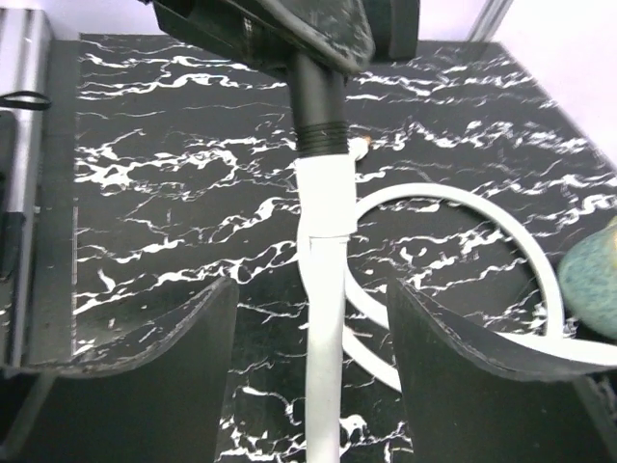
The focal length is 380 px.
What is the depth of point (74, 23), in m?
0.51
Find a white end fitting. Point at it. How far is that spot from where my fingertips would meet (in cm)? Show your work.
Where the fingertips would meet: at (307, 284), depth ≈ 14.9 cm
White end fitting: at (326, 177), depth ≈ 13.2 cm
Ahead = object depth − fingertip depth = 13.2 − 14.9 = -1.7 cm
Right of the fingertips ≈ 0.7 cm
Down from the fingertips ≈ -4.0 cm
Distance = √(ahead² + right² + down²) = √((-1.7)² + 0.7² + (-4.0)²) = 4.4 cm
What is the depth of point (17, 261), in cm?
31.2
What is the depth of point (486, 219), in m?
0.44
